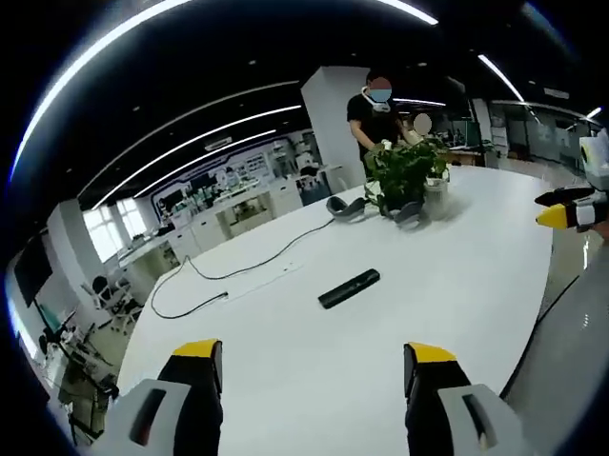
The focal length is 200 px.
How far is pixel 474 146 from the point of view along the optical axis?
3.839 ft

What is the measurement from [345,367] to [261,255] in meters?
0.56

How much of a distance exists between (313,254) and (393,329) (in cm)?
37.4

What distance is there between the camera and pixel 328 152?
334.9 cm

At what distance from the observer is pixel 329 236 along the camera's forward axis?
71.5cm

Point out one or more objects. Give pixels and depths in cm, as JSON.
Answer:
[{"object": "remote control", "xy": [349, 287], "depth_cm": 42.2}, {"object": "white table", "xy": [286, 361], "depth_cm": 30.0}]

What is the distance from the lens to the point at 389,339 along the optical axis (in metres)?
0.28

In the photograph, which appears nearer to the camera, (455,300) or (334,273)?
(455,300)

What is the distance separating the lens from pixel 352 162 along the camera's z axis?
2867mm

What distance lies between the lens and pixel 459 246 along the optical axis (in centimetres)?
41.8

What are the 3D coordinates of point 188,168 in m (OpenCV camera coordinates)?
(-2.749, -1.460, 4.049)

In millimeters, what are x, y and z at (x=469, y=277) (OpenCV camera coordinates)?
(353, 99, 315)

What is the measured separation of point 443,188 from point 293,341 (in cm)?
62.3

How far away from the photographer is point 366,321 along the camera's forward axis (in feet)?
1.09

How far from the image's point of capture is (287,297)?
473 mm

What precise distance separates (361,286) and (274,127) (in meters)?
4.75

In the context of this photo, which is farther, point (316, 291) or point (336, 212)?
point (336, 212)

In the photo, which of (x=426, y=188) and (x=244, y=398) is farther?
(x=426, y=188)
